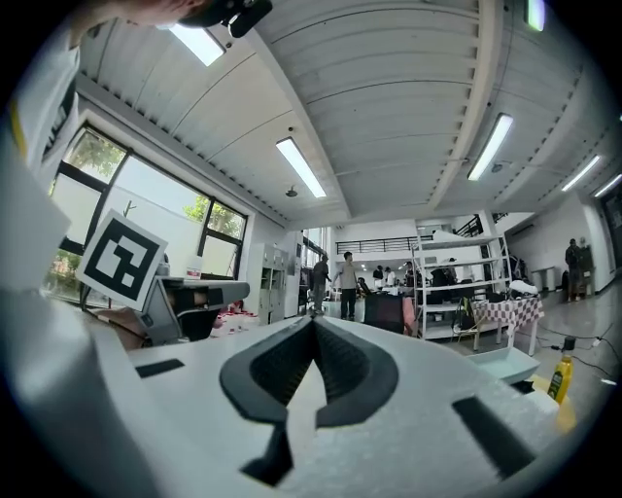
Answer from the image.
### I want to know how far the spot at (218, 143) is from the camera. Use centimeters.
167.9 centimeters

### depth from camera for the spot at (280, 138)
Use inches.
67.1 inches

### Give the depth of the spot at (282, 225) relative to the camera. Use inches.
161.3 inches

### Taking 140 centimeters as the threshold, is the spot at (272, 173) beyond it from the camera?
Yep

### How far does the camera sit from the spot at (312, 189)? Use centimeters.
222.6 centimeters

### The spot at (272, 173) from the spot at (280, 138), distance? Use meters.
0.756 meters

